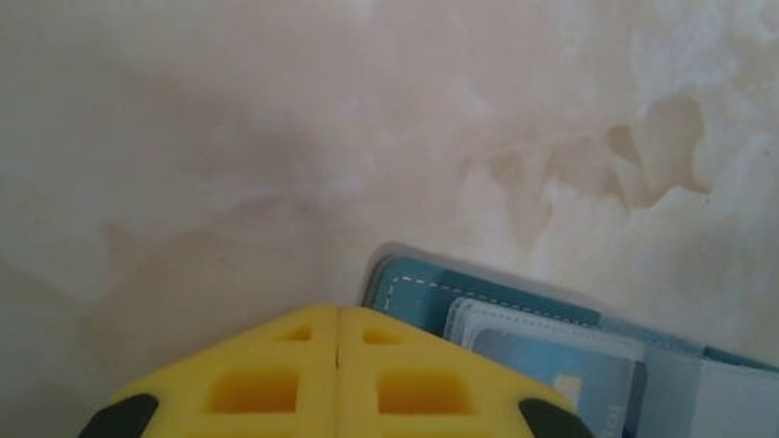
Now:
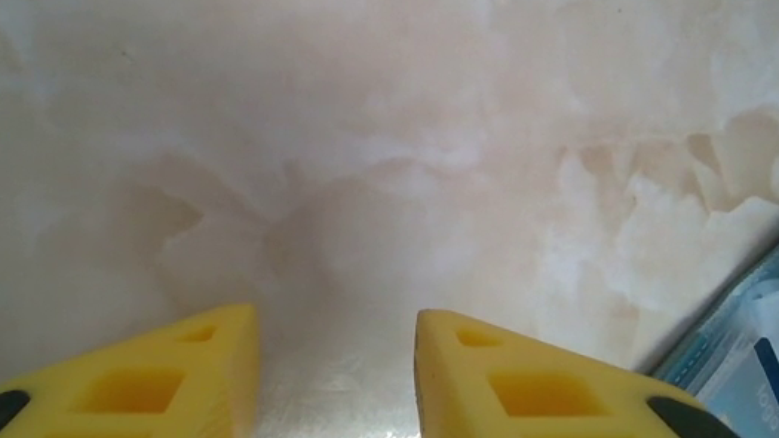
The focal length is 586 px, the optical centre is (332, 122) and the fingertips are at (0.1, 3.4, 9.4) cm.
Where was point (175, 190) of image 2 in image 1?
out of view
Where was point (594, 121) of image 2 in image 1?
[502, 124]
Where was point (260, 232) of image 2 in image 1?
[72, 317]
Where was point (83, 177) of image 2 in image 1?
out of view
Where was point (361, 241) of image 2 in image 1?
[215, 307]
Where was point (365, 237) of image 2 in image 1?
[221, 302]
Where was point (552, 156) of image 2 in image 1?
[455, 171]
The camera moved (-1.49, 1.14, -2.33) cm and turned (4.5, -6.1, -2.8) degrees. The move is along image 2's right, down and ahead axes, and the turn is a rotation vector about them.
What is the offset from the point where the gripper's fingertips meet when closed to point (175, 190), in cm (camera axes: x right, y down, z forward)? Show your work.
Match in image 1: out of view, so can't triangulate
Depth ≈ 9.6 cm
Right of the camera = (x - centre x) * depth / focal length = (175 - 332) * 9.6 / 586 = -2.6 cm
Down from the camera = (y - centre y) * depth / focal length = (190 - 122) * 9.6 / 586 = 1.1 cm
From the fingertips = (right, down, depth) - fingertips = (-2.6, 1.1, 9.6) - (0.1, 3.4, 9.4) = (-2.7, -2.3, 0.2) cm
Between the fingers? no
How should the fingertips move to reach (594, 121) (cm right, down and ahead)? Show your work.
Match in image 1: (502, 124)
Lens distortion: small
Corrected for the turn = (502, 124) rotated by (-4.5, 6.1, 2.8) degrees = (571, 181)
Disparity in y = 181 - 121 = 60 px
Pixels from centre = 181 - 122 = 59 px
Depth = (focal length * move down - pixels from centre * move ahead) / disparity = (586 * 1.14 - 59 * (-2.33)) / 60 = (668.04 - (-137.47)) / 60 = 805.51 / 60 = 13.4 cm
Right of the camera = (x - centre x) * depth / focal length = (594 - 332) * 13.4 / 586 = 6.0 cm
Down from the camera = (y - centre y) * depth / focal length = (121 - 122) * 13.4 / 586 = 0.0 cm
From the fingertips = (right, down, depth) - fingertips = (6.0, 0.0, 13.4) - (0.1, 3.4, 9.4) = (5.9, -3.4, 4.0) cm
Between the fingers? no
